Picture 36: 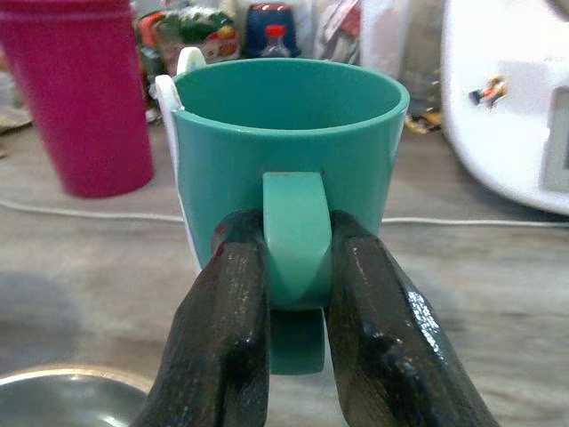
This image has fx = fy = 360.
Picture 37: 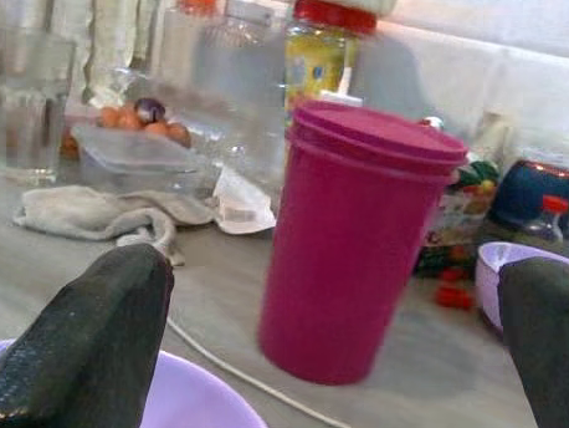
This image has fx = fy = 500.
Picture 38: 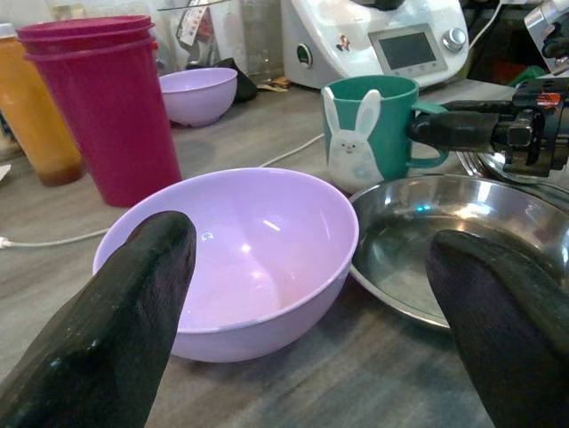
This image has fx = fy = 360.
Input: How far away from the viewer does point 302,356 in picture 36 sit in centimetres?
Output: 8.9 cm
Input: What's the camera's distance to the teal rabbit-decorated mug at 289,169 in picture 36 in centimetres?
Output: 9.4 cm
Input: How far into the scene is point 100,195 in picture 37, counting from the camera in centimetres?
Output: 48.6 cm
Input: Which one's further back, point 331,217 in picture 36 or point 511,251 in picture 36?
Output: Point 511,251 in picture 36
